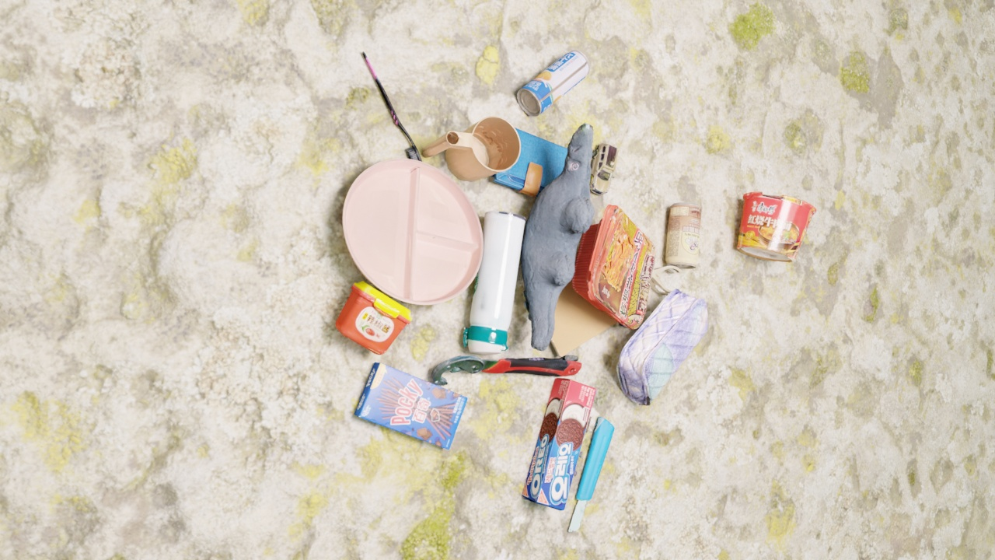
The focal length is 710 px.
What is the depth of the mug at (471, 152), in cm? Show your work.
Endpoints: (424, 157), (511, 125)
Real size: about 14.2 cm
Apparent size = sqrt((511 - 424)^2 + (157 - 125)^2) = 93 px
Depth = focal length * real size / apparent size = 710 * 14.2 / 93 = 108.4 cm
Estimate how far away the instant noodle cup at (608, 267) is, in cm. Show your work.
Endpoints: (620, 208), (602, 311)
Real size: about 17.4 cm
Apparent size = sqrt((620 - 602)^2 + (311 - 208)^2) = 105 px
Depth = focal length * real size / apparent size = 710 * 17.4 / 105 = 117.7 cm
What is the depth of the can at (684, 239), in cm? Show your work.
Endpoints: (684, 203), (680, 267)
Real size: about 11.9 cm
Apparent size = sqrt((684 - 680)^2 + (267 - 203)^2) = 64 px
Depth = focal length * real size / apparent size = 710 * 11.9 / 64 = 132.0 cm
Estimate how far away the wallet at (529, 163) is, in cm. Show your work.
Endpoints: (515, 130), (567, 150)
Real size: about 9.3 cm
Apparent size = sqrt((567 - 515)^2 + (150 - 130)^2) = 56 px
Depth = focal length * real size / apparent size = 710 * 9.3 / 56 = 117.9 cm
